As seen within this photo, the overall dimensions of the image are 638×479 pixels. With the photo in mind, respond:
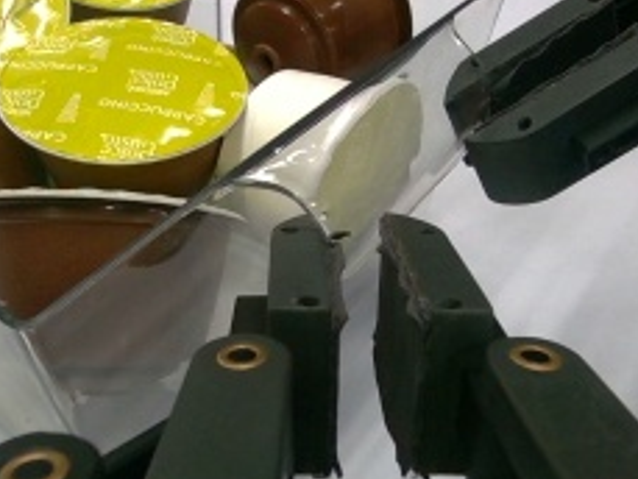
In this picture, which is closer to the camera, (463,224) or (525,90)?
(525,90)

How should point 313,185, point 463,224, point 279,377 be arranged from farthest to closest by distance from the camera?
point 463,224
point 313,185
point 279,377

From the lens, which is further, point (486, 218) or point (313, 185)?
point (486, 218)

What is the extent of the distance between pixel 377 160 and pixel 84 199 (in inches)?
2.23

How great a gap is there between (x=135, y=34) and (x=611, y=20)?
10.7cm

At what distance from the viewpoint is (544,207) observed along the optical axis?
25.4cm

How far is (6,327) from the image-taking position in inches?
2.79

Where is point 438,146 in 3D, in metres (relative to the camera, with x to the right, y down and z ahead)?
(0.029, -0.022, 0.147)

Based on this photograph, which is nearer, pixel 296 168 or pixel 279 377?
pixel 279 377

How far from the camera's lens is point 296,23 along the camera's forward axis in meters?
0.162

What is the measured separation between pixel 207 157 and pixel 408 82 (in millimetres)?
43

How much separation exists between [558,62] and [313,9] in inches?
2.47

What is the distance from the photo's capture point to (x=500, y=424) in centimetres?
6.2

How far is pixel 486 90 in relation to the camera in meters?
0.133

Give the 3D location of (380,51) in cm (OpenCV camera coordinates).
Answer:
(1.7, -5.1, 16.8)

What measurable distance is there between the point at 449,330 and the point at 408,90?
2.71 inches

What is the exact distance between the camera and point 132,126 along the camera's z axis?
11.5cm

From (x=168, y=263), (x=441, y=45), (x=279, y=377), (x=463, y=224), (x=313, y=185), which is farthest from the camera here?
(x=463, y=224)

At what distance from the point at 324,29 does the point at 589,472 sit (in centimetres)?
13.4

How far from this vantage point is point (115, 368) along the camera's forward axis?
0.280 ft

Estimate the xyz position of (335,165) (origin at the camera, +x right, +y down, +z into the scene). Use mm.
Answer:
(3, -13, 111)

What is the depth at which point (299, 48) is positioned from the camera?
165 millimetres

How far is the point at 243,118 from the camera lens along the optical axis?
0.128 metres
